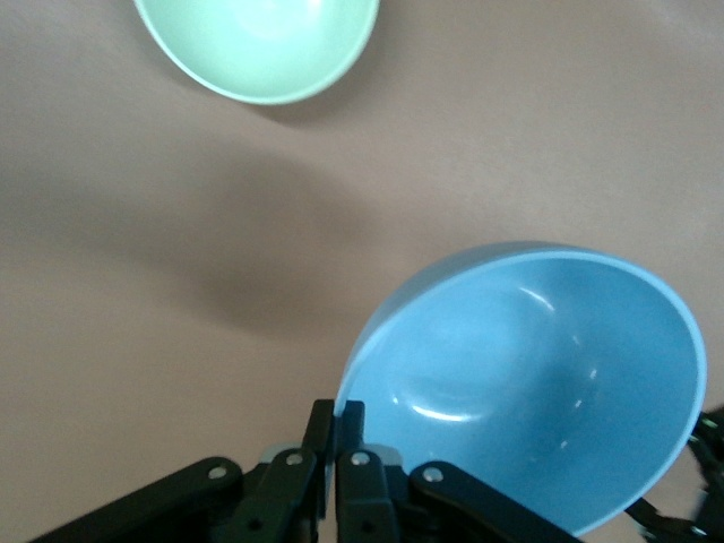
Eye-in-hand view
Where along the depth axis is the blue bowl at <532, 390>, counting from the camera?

7.9 in

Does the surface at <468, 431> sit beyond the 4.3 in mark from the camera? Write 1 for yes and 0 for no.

1

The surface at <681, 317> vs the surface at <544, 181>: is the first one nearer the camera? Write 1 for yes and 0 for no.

1

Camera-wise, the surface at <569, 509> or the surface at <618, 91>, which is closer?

the surface at <569, 509>

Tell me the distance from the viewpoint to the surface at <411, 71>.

12.4 in

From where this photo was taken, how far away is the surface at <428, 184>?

13.5 in

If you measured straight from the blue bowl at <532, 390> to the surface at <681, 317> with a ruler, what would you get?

3.0 in

